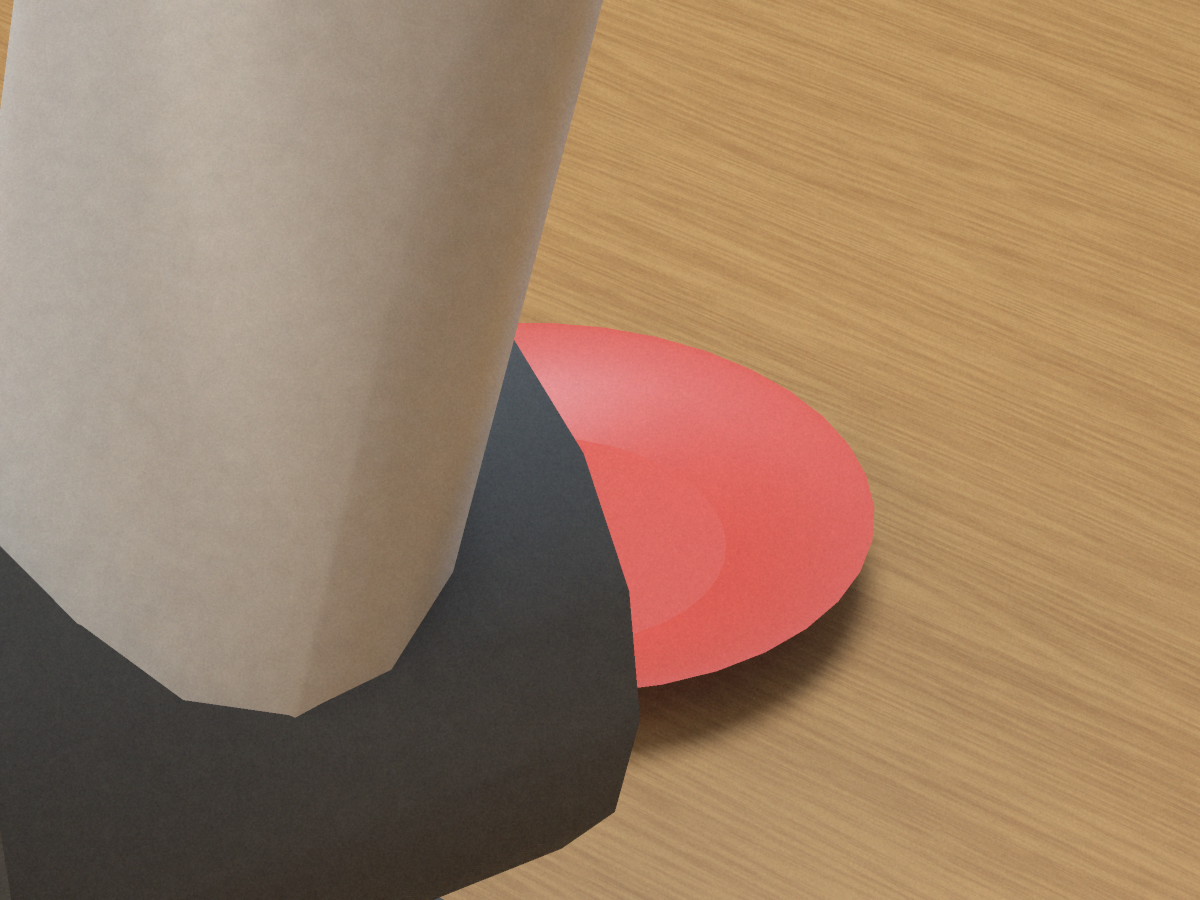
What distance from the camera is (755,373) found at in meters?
0.933

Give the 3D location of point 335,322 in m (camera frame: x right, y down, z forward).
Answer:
(-0.035, -0.017, 0.545)

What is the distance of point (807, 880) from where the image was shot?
805 mm

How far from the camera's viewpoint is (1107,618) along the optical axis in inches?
34.79

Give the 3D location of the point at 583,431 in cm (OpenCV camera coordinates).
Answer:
(-0.4, -0.4, 92.7)

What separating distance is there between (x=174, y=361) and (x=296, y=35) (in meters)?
0.063

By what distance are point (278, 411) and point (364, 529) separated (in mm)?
32

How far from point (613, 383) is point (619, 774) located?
287 mm

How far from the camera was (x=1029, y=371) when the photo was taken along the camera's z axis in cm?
96.7

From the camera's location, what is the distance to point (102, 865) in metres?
0.596

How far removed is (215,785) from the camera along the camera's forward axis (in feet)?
1.979

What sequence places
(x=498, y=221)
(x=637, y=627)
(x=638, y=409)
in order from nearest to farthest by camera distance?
1. (x=498, y=221)
2. (x=637, y=627)
3. (x=638, y=409)

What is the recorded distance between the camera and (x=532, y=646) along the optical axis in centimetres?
63.0

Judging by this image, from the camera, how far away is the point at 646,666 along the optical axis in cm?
83.9

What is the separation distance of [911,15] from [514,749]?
1.710 feet

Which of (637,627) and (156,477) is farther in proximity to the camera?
(637,627)

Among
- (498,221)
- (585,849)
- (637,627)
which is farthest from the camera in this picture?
(637,627)

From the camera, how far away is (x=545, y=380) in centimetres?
93.4

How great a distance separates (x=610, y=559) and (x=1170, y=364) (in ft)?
1.191

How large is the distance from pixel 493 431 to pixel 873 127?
1.462ft

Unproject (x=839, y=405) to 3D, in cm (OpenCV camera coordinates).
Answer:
(5.6, -1.0, 95.1)

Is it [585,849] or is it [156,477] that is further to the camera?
[585,849]
